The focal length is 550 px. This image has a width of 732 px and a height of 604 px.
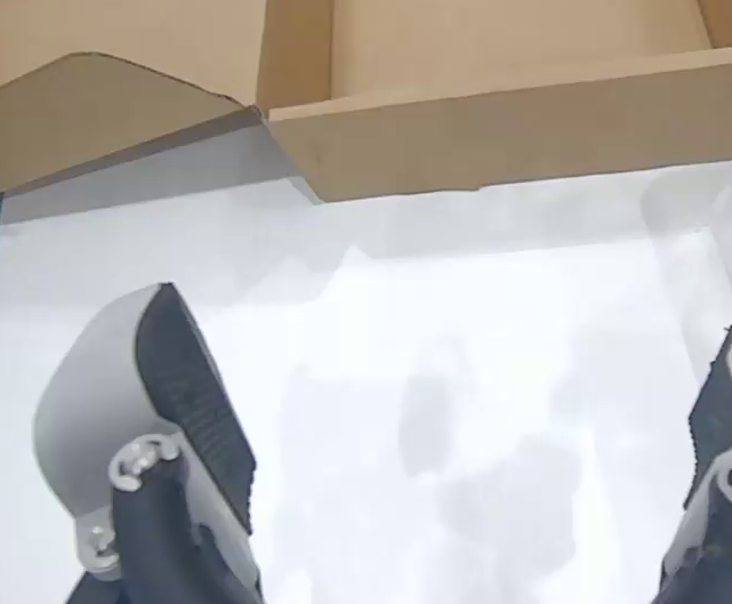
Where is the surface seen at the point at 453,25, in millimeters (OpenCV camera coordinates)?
(46, -146, 284)

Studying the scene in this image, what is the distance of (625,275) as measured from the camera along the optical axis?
0.23 meters

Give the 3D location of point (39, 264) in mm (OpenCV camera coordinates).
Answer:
(-170, -20, 297)

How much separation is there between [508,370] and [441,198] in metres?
0.09

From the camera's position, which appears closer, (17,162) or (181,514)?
(181,514)

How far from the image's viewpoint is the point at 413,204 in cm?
25.8

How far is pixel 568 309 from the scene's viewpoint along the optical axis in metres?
0.23

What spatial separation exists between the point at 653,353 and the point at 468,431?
8.3 cm

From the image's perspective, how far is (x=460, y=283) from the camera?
24.0 cm

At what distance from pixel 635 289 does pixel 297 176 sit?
169 mm

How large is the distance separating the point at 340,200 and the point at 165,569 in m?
0.21

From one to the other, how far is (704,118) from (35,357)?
318 millimetres

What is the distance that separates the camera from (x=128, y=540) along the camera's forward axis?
0.253ft

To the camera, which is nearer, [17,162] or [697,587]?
[697,587]

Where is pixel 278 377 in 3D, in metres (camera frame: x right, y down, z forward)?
(-0.038, 0.033, 0.242)

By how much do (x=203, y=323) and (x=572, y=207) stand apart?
0.582 ft

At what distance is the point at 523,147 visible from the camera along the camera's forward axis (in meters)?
0.23

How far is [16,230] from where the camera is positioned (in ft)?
1.02

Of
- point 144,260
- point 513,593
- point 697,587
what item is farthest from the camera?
point 144,260

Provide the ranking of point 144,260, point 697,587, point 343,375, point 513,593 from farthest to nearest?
point 144,260
point 343,375
point 513,593
point 697,587

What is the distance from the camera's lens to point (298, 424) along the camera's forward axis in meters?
0.23

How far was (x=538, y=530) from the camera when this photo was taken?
200 millimetres

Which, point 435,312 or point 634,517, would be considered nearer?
point 634,517
